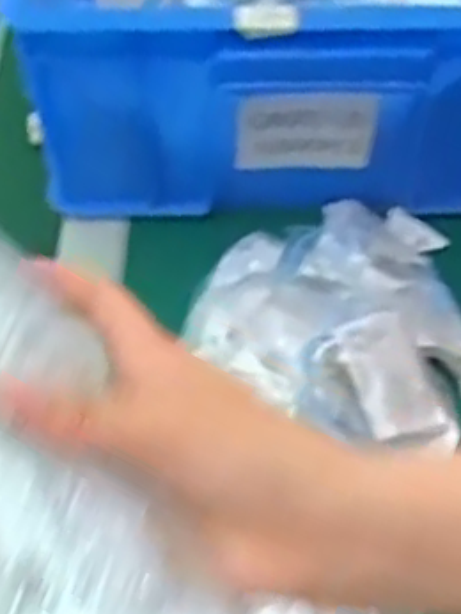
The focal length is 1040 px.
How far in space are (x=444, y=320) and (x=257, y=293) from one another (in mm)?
124

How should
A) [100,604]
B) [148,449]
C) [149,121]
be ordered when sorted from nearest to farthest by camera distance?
[100,604]
[148,449]
[149,121]

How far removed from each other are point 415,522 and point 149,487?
79mm

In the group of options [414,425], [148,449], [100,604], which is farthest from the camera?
[414,425]

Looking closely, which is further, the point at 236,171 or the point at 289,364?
the point at 236,171

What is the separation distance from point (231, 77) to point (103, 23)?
2.96 inches

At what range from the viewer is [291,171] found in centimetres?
67.0

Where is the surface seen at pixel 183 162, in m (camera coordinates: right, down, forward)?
(-0.029, -0.088, 0.653)

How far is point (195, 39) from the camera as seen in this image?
1.835 feet

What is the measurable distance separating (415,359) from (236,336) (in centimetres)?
10.2

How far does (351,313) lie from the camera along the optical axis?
0.59 m

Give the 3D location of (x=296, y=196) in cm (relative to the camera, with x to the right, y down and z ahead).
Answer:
(4.2, -7.0, 68.3)

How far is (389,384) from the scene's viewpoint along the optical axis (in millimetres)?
565

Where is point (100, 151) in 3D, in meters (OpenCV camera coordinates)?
(-0.079, -0.092, 0.640)

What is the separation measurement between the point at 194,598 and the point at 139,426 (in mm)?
52

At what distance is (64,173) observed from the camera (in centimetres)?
65.3

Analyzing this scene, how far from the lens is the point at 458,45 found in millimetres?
564

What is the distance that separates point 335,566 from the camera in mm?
299

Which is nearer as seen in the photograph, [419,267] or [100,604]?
[100,604]

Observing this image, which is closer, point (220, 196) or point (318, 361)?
point (318, 361)

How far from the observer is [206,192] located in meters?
0.68

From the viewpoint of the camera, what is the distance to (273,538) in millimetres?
297

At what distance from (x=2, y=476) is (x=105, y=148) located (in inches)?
14.71
